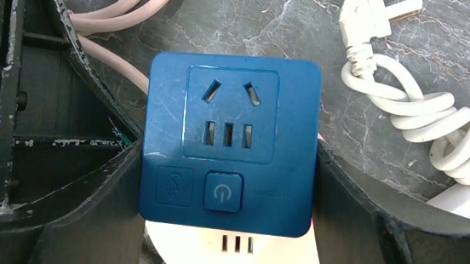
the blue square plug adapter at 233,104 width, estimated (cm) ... 5.8
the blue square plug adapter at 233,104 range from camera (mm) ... 124
